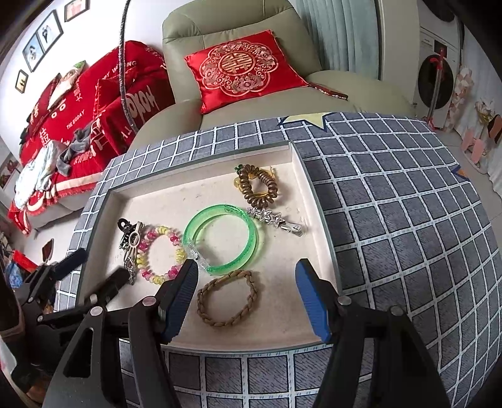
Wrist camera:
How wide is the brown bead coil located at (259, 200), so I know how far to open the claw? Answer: 4 centimeters
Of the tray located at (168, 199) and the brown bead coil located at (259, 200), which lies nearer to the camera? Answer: The brown bead coil
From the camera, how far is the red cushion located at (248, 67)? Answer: 58 centimeters
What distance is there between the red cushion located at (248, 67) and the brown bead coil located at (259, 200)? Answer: 66 centimeters
